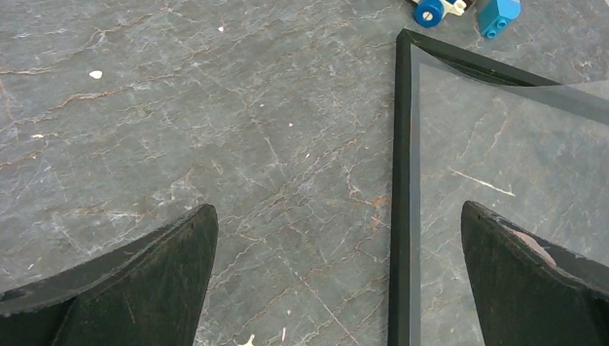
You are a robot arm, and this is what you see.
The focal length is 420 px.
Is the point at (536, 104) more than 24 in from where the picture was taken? No
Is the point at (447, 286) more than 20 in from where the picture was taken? No
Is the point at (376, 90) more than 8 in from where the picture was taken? Yes
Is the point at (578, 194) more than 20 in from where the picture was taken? No
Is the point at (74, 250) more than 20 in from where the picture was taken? No
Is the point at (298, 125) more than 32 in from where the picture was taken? No
